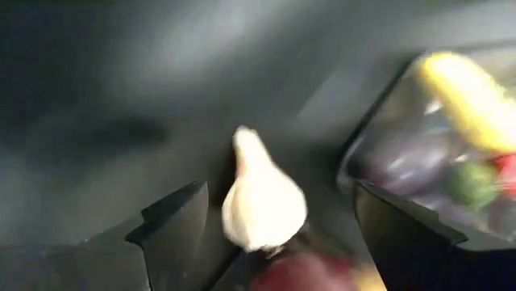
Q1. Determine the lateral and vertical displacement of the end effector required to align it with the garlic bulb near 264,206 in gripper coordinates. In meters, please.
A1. left by 0.008m, down by 0.024m

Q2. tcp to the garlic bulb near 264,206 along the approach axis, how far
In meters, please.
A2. 0.027m

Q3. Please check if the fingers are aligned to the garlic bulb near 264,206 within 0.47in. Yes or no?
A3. no

